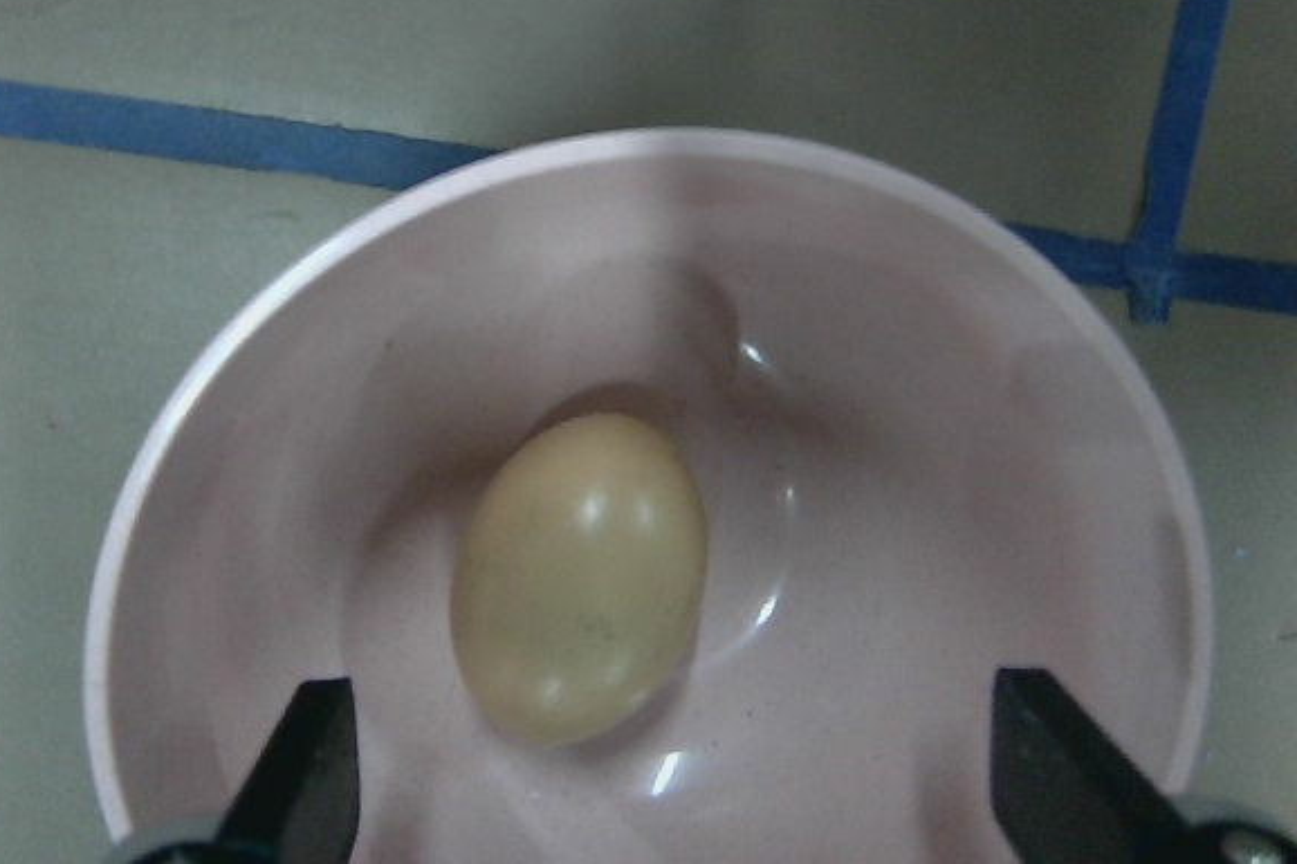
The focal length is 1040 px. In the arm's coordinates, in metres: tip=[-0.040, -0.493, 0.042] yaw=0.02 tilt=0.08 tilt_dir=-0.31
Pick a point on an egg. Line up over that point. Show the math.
Egg: pixel (575, 593)
Where the gripper would land: (658, 678)
Error right in the picture ≈ -0.014 m
Error up in the picture ≈ 0.016 m
Picture right, in the arm's axes = (cos(yaw), sin(yaw)) = (cos(0.02), sin(0.02)) = (1.000, 0.020)
Picture up, in the arm's axes = (-sin(yaw), cos(yaw)) = (-0.020, 1.000)
Move = error right × picture right + error up × picture up = -0.014 × (1.000, 0.020) + 0.016 × (-0.020, 1.000) = (-0.014, 0.016) m
Goal = tip + move = (-0.040, -0.493) + (-0.014, 0.016) = (-0.054, -0.477) m
Distance to move = √((-0.014)² + 0.016²) = 0.021 m
Lined up to begin with (within 0.02 m)? 0.021 ≥ 0.02, so no
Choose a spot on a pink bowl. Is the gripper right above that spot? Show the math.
Pink bowl: pixel (934, 458)
Where the gripper would land: (658, 678)
Error right in the picture ≈ 0.048 m
Error up in the picture ≈ 0.032 m
Picture right, in the arm's axes = (cos(yaw), sin(yaw)) = (cos(0.02), sin(0.02)) = (1.000, 0.020)
Picture up, in the arm's axes = (-sin(yaw), cos(yaw)) = (-0.020, 1.000)
Move = error right × picture right + error up × picture up = 0.048 × (1.000, 0.020) + 0.032 × (-0.020, 1.000) = (0.047, 0.033) m
Goal = tip + move = (-0.040, -0.493) + (0.047, 0.033) = (0.007, -0.460) m
Distance to move = √(0.047² + 0.033²) = 0.057 m
Lined up (within 0.02 m)? 0.057 ≥ 0.02, so no
